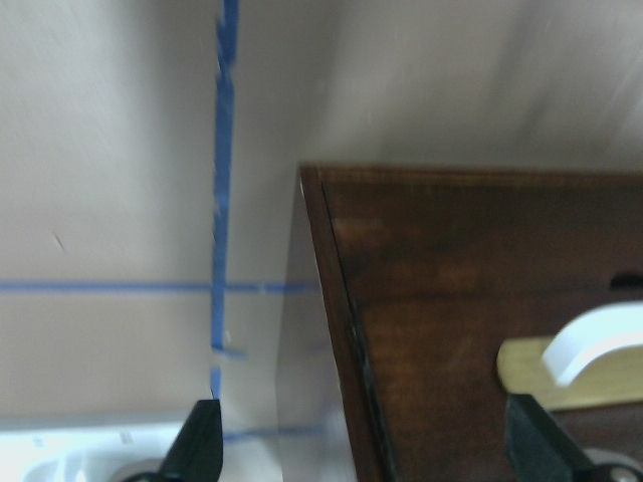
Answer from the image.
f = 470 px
In camera coordinates, point (83, 343) has a depth of 14.9 inches.
Out of point (126, 376) and point (28, 250), closest to the camera is point (28, 250).
The distance from the camera to point (461, 128) comes out to 11.3 inches.
Point (461, 150) lies at roughly 11.8 inches from the camera.
